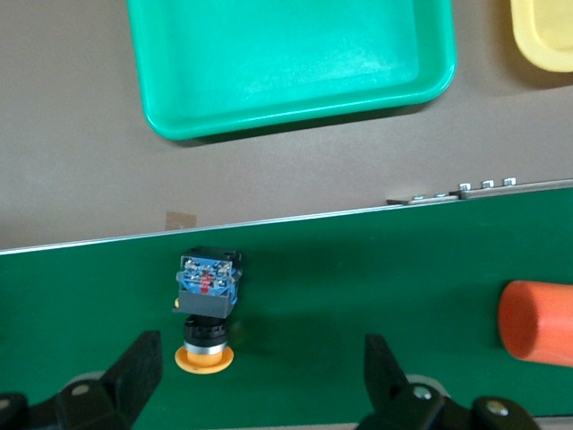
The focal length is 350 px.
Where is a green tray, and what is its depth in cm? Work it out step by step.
Position in the image: (226, 64)
Opposite edges: (138, 69), (453, 69)
Apparent size = 453 - 138 = 315 px
Real size ≈ 25.2 cm
Distance = focal length * real size / apparent size = 350 * 25.2 / 315 = 28.0 cm
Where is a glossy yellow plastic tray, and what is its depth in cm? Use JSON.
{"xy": [542, 21], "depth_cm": 26.9}
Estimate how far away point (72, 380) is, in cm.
26.6
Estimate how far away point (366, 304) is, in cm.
23.7
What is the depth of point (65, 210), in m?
0.333
